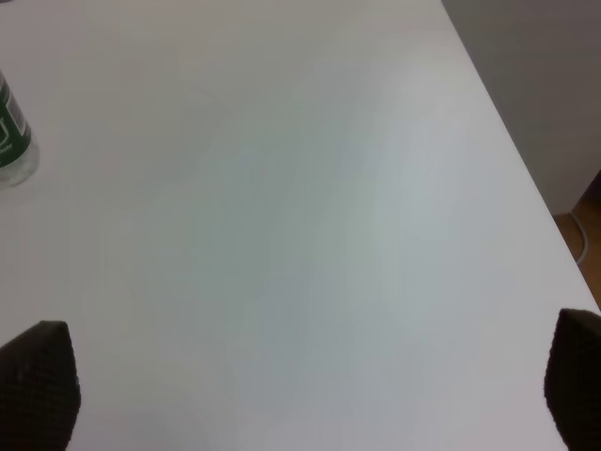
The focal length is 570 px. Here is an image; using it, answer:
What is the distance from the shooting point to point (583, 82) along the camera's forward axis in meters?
1.107

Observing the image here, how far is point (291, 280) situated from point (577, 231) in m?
1.340

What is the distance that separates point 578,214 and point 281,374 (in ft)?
4.664

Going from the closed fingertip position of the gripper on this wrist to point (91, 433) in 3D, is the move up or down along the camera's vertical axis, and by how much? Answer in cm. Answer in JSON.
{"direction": "down", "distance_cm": 8.5}

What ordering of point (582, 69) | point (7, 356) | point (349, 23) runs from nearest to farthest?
point (7, 356) < point (349, 23) < point (582, 69)

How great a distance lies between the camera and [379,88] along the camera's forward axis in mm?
527

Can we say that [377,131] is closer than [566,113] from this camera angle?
Yes

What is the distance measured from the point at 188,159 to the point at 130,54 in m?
0.142

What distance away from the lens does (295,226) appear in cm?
42.0

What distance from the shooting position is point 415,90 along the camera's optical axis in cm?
53.0

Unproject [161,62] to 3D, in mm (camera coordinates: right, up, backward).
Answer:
(-127, 147, -520)

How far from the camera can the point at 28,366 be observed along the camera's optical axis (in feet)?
0.327

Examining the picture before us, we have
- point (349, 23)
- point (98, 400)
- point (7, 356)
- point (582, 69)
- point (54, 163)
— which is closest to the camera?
point (7, 356)

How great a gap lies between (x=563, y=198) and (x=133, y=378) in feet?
4.295

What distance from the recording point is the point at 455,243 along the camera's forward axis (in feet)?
1.390

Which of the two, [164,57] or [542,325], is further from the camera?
[164,57]

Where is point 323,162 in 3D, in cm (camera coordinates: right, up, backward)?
(1.7, 5.1, -46.4)

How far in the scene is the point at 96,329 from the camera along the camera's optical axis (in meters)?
0.357

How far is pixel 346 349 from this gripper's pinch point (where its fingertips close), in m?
0.250

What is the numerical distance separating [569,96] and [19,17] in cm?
98.8

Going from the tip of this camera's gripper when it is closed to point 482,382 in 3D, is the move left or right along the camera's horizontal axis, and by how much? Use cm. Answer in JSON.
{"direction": "right", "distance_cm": 10.9}

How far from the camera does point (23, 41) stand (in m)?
0.518

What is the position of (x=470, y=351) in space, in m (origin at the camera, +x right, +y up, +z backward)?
(0.108, -0.081, -0.370)

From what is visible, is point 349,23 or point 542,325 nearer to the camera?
point 542,325

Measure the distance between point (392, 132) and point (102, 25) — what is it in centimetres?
29.0

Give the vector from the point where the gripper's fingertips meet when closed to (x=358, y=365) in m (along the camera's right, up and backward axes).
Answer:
(0.032, -0.057, -0.238)

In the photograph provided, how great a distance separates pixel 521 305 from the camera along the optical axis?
396 mm
